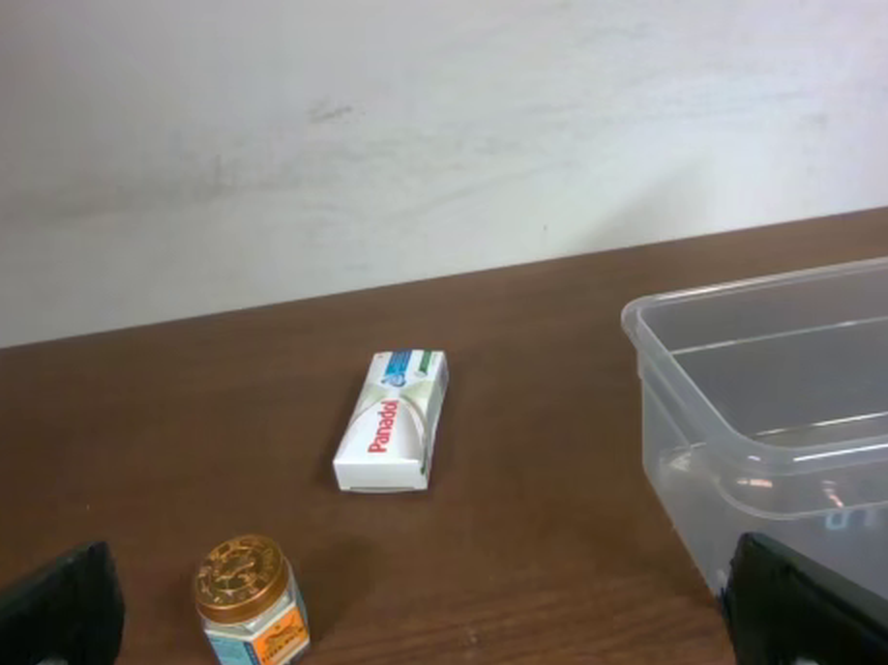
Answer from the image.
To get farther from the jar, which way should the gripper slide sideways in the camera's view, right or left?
right
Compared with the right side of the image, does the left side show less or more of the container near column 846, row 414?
less
